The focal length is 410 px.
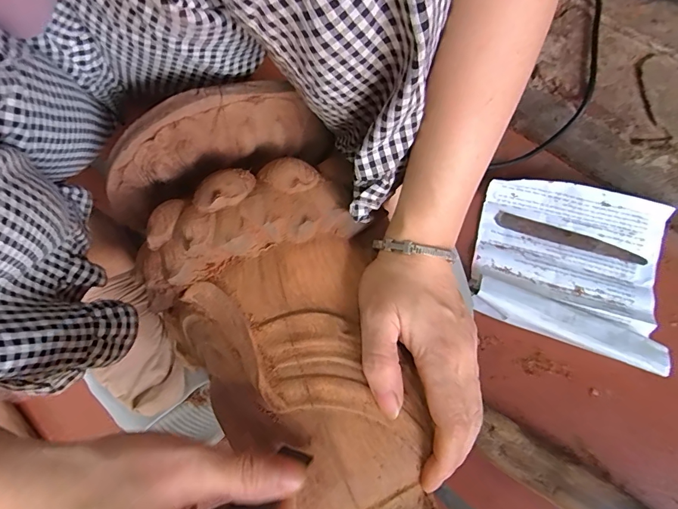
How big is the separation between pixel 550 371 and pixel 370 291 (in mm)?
315

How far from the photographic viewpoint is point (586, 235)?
0.501 m

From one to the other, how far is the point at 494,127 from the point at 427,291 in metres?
0.104

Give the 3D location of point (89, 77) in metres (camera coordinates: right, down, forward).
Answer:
(-0.202, -0.143, 0.332)

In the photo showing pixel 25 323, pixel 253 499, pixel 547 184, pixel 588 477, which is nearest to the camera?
pixel 253 499

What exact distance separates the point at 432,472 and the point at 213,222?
0.649ft

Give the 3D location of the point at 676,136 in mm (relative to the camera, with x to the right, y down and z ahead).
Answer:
(356, -124, 433)

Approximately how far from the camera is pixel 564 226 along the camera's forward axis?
0.504m

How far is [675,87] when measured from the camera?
1.472ft

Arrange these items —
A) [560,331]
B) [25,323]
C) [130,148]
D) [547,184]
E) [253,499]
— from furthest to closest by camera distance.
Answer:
[547,184], [560,331], [130,148], [25,323], [253,499]

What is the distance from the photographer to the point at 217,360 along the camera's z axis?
0.882 ft

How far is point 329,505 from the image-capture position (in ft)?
0.742

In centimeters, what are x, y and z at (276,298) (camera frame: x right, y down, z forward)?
(-4.0, 2.8, 26.1)

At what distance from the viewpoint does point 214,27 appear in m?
0.218

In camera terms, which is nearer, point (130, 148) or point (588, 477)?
point (130, 148)

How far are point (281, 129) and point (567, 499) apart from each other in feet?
1.371

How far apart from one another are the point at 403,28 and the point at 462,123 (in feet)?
0.218

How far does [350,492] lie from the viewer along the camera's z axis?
0.227 metres

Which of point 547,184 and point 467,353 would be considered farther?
point 547,184

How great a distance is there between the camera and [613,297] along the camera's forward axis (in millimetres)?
481

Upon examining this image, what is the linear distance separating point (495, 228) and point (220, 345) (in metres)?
0.370

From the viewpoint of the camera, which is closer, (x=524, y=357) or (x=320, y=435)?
(x=320, y=435)

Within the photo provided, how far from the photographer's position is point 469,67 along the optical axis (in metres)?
0.211
